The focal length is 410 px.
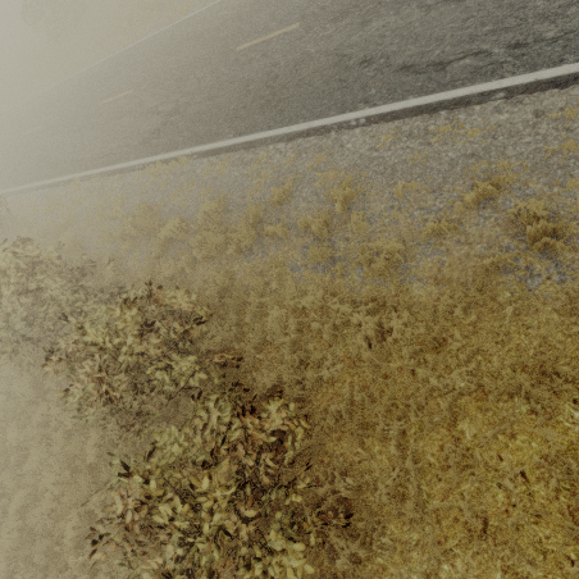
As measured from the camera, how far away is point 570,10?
22.8 feet

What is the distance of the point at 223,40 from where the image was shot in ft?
42.0

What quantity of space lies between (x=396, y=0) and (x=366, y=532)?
10.4 metres

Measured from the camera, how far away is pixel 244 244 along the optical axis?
8.37 meters

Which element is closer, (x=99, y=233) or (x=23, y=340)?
(x=23, y=340)

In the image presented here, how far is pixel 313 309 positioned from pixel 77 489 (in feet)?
20.0

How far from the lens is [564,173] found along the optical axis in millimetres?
6168

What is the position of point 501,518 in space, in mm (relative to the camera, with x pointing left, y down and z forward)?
(-2440, 2654, 5091)

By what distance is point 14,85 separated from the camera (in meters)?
26.4

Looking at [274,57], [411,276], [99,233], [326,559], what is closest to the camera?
[326,559]

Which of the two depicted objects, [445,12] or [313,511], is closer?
[313,511]

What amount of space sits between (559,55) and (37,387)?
41.7 feet

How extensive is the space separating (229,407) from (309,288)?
2.84m

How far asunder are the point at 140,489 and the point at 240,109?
9.47 m

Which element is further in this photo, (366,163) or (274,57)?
(274,57)

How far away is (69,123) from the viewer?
17018 mm

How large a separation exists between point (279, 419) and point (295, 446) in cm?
68

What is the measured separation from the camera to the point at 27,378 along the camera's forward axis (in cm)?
1004

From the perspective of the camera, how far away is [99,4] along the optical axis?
23.6 meters

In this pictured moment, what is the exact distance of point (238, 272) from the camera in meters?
8.66

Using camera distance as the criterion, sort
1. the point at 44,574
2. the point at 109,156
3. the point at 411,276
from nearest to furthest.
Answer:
the point at 411,276 → the point at 44,574 → the point at 109,156

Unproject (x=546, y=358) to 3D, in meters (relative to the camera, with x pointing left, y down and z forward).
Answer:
(-3.01, 0.80, 5.14)

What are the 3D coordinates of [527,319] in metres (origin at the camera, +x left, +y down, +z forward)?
(-3.14, 0.39, 5.77)
